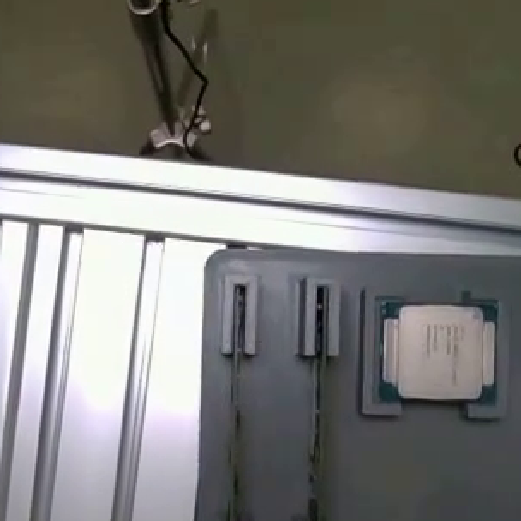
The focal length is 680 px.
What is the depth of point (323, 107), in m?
1.189
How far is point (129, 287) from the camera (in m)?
0.326
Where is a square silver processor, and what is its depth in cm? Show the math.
Position in the image: (439, 347)
Endpoints: (384, 353), (494, 353)
Span in pixels = 494 - 384 = 110 px
Physical span: about 4.9 cm
Depth = focal length * physical span / span in pixels = 680 * 4.9 / 110 = 30.3 cm
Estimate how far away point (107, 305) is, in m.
0.326
